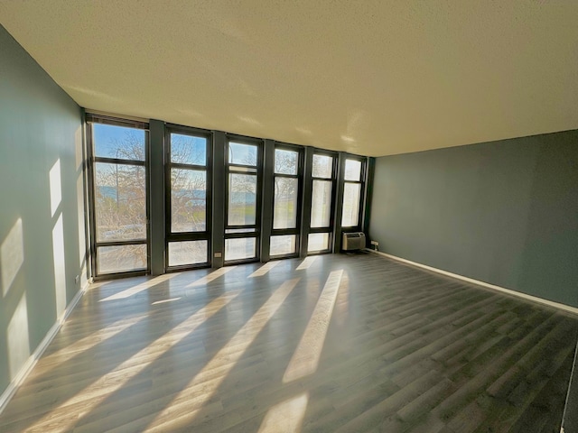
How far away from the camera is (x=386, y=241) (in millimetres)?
6098

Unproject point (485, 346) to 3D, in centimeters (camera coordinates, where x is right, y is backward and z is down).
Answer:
(214, -243, 142)

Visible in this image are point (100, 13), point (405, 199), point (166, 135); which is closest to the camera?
point (100, 13)

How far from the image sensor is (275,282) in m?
3.94

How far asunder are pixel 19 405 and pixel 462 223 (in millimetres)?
6262

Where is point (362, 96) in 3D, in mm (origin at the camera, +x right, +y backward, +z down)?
(839, -2551, -1364)

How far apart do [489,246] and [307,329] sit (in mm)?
3888

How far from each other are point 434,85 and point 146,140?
4185mm

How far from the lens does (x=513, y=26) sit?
4.75 ft

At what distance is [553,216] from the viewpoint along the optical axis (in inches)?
137

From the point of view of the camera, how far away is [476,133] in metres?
3.73

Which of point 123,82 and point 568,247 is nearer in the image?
point 123,82

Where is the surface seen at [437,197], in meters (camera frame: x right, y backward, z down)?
(3.28, -4.94, -0.43)

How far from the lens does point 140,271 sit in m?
3.98

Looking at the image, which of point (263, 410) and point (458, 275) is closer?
point (263, 410)

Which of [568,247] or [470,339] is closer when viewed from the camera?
[470,339]

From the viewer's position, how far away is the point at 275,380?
1.88 meters

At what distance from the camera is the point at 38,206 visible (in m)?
2.11

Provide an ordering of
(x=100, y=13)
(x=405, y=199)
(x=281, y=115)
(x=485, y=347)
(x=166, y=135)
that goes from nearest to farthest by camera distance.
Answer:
(x=100, y=13) < (x=485, y=347) < (x=281, y=115) < (x=166, y=135) < (x=405, y=199)

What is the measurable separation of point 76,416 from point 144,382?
1.30 feet

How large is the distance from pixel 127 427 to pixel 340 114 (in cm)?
370

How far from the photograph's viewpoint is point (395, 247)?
585cm

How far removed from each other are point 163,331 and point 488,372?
3.25 metres
